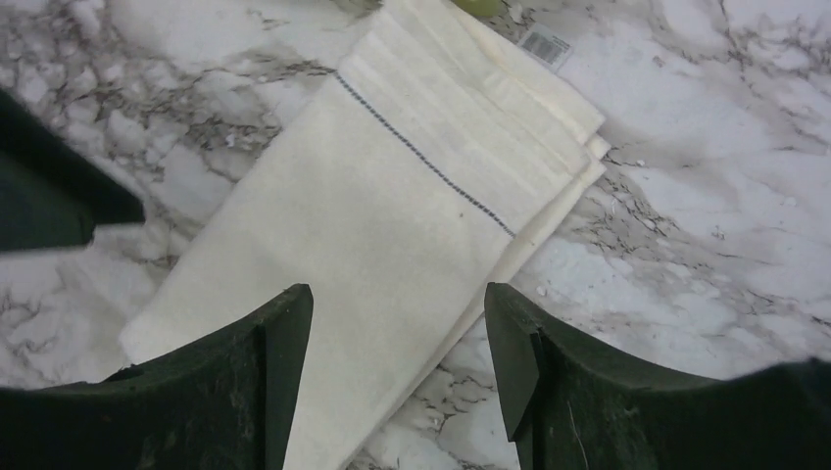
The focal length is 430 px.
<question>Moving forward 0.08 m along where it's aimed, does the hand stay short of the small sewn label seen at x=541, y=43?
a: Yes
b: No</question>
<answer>a</answer>
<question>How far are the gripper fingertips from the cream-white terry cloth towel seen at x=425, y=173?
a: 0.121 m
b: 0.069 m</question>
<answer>a</answer>
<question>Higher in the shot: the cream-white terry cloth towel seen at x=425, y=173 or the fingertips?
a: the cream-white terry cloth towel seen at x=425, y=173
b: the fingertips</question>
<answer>a</answer>
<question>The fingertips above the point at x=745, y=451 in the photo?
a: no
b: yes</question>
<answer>b</answer>
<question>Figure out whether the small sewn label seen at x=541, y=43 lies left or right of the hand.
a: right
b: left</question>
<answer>a</answer>
